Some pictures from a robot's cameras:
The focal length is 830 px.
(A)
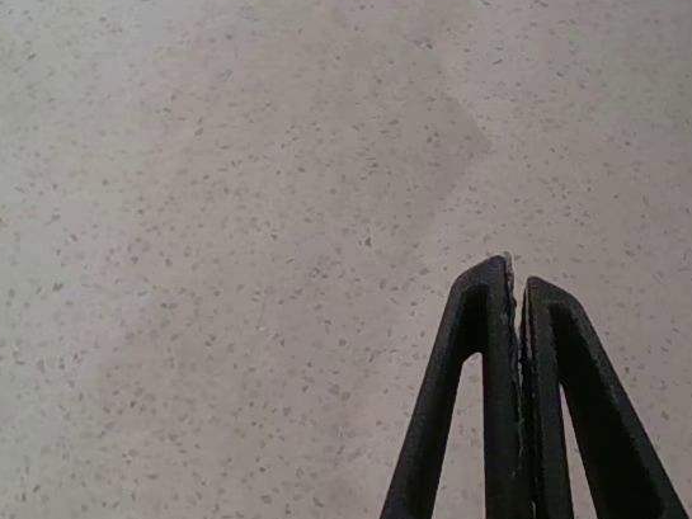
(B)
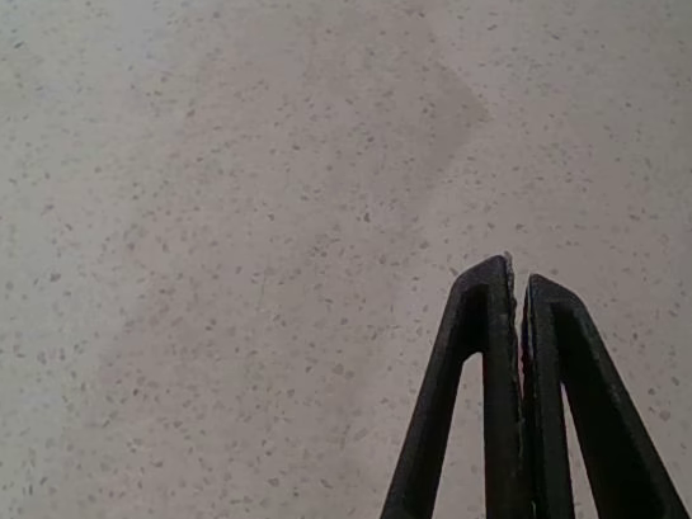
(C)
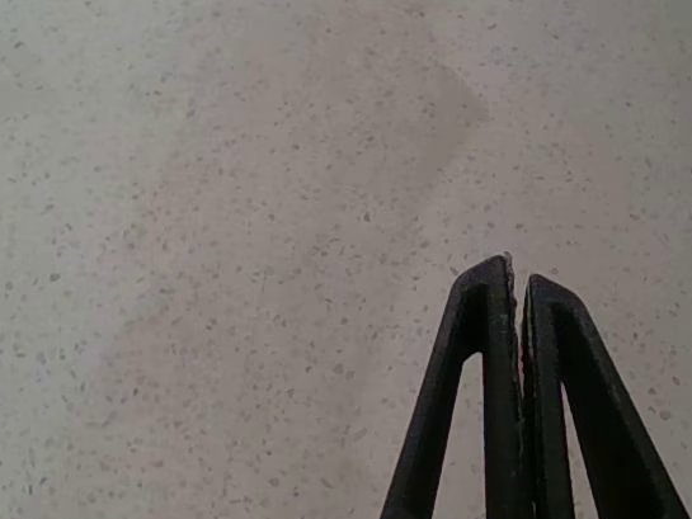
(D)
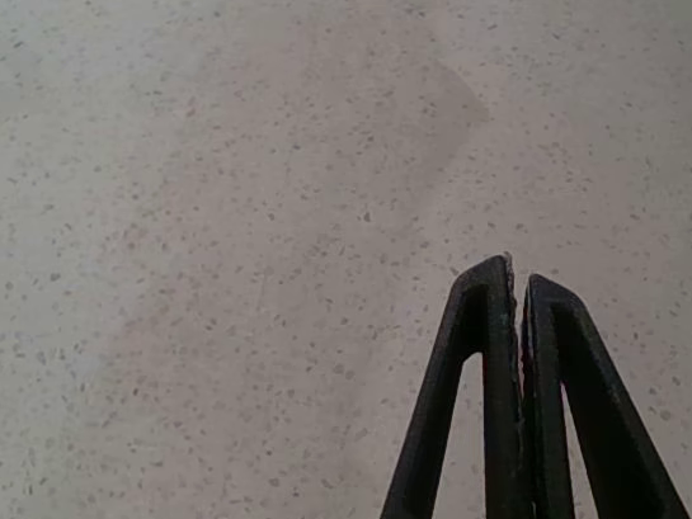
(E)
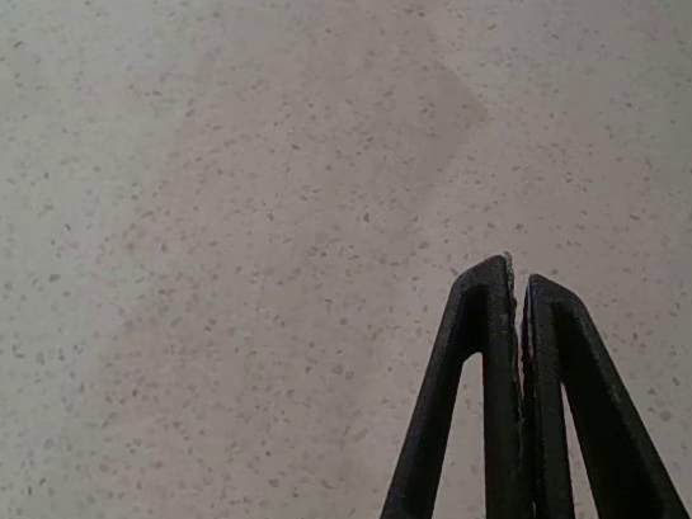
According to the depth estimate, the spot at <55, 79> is 42 centimetres from the camera.
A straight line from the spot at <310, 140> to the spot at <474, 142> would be 8 centimetres long.
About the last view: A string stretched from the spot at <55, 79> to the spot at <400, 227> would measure 19 centimetres.
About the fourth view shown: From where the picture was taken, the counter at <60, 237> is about 36 centimetres away.
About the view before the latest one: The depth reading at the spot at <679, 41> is 42 centimetres.
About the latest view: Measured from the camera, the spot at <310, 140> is 39 centimetres away.
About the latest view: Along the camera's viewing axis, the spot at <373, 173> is 38 centimetres out.
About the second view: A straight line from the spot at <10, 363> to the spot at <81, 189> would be 9 centimetres long.
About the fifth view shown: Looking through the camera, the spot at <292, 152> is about 38 centimetres away.
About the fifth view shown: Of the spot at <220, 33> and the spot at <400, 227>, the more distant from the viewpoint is the spot at <220, 33>.
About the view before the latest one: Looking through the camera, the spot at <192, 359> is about 32 centimetres away.
